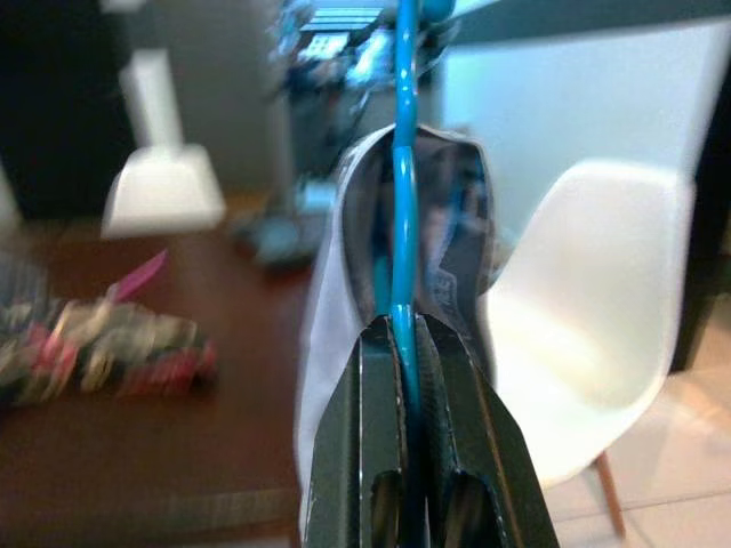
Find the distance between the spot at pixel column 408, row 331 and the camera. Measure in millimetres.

approximately 95 millimetres

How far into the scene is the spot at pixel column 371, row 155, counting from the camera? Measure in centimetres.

approximately 13 centimetres

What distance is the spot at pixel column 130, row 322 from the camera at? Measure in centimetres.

approximately 56 centimetres

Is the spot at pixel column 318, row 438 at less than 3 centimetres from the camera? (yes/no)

no

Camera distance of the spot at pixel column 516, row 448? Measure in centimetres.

approximately 7 centimetres

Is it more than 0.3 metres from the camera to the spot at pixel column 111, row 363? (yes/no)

yes

